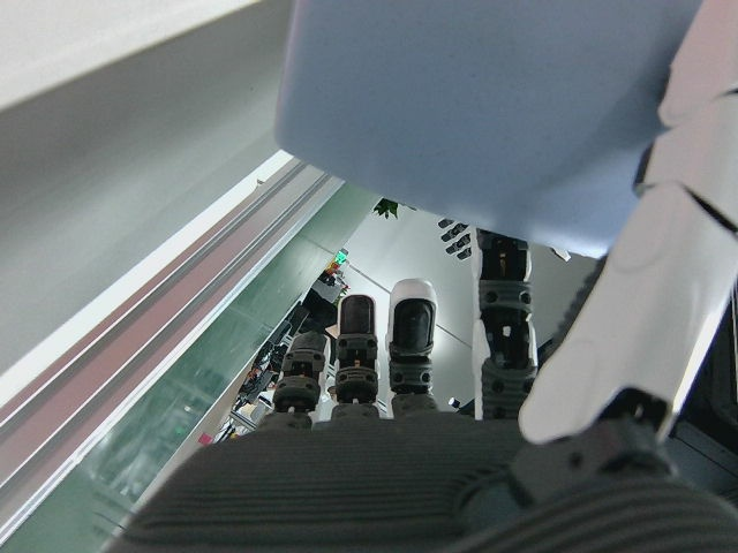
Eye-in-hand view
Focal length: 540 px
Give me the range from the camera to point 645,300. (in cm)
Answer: 8.9 centimetres.
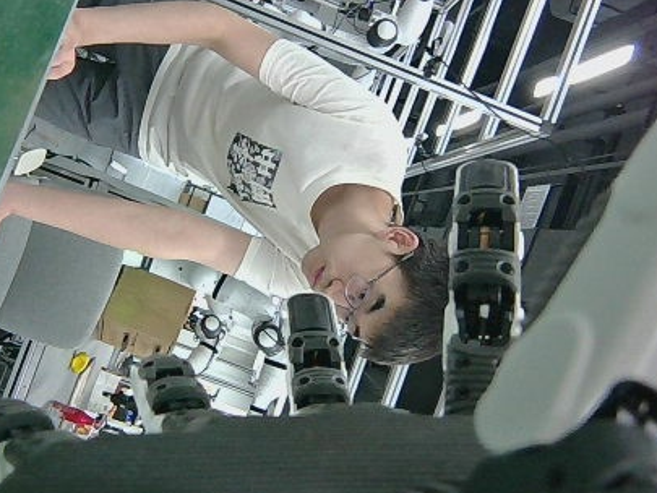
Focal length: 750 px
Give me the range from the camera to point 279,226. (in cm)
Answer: 138.5 centimetres.
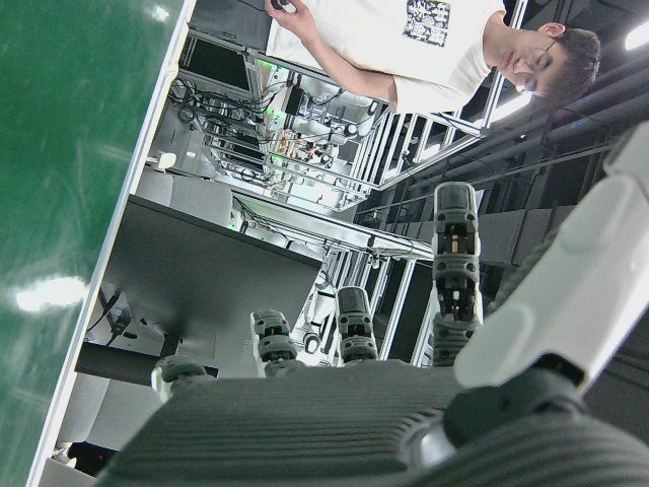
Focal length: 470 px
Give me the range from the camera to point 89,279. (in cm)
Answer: 23.2 centimetres.
